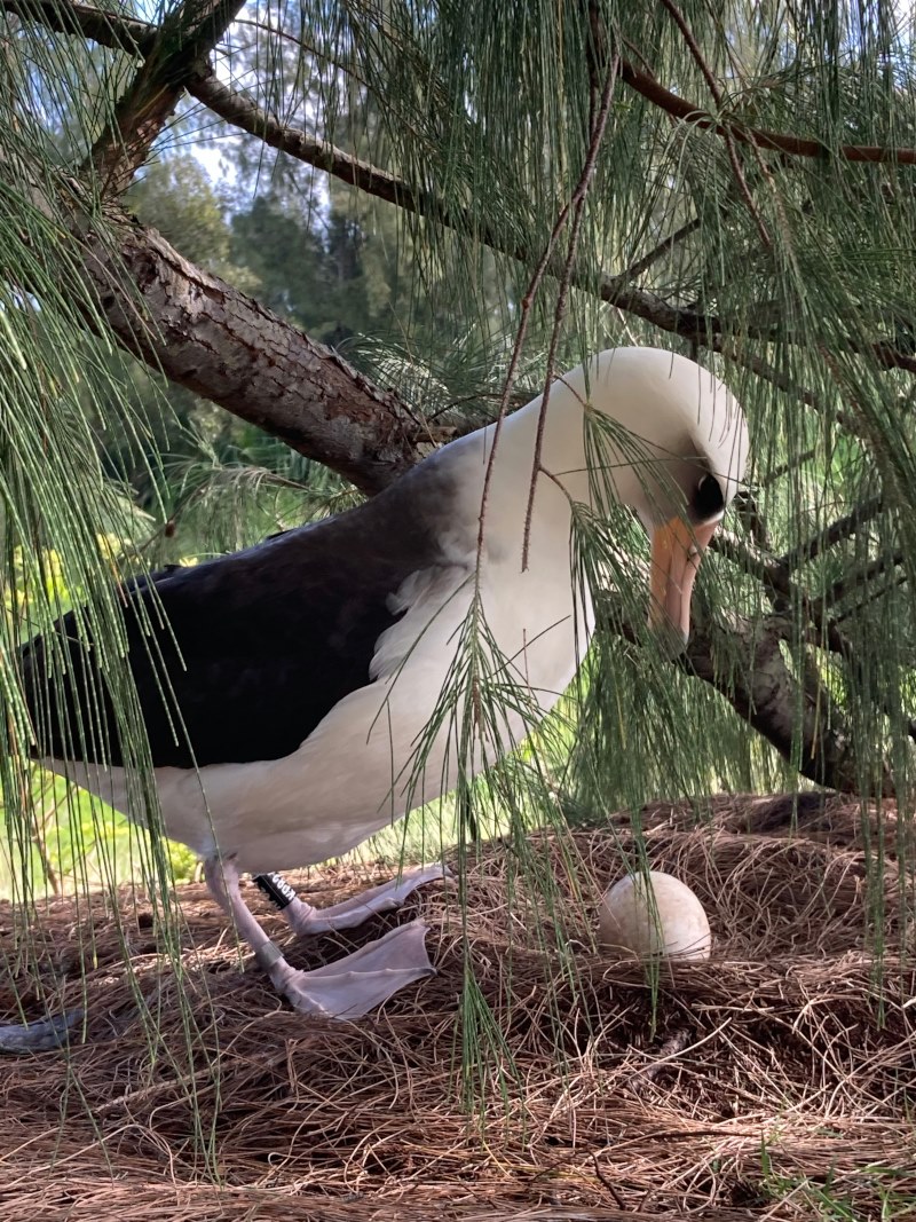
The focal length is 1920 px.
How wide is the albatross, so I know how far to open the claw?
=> About 0.7 feet
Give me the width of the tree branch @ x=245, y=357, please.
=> About 0.3 feet
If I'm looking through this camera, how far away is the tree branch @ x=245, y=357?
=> About 4.9 feet
